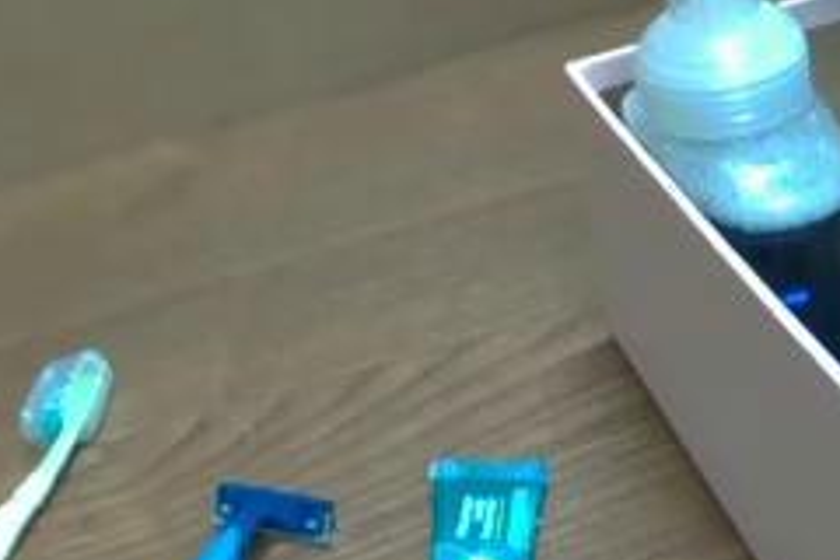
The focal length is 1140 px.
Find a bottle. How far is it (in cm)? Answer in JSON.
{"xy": [729, 120], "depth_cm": 27.0}
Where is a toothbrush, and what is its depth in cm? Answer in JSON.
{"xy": [68, 393], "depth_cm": 41.3}
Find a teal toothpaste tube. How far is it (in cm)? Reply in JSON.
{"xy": [488, 491], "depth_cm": 33.2}
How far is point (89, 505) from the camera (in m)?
0.378
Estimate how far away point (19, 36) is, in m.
0.573
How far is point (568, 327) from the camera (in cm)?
40.2
